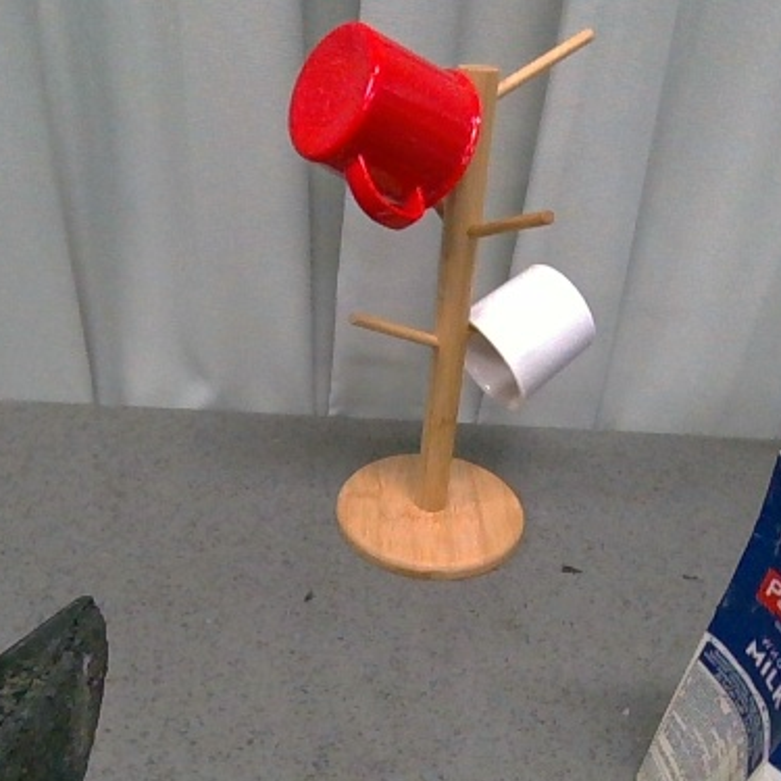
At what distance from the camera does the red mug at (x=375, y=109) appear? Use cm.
36.8 cm
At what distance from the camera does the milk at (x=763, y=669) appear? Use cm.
31.6 cm
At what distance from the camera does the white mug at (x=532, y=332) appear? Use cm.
49.5 cm
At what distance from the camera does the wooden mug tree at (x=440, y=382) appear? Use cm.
51.0 cm
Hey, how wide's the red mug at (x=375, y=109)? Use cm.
9.2 cm
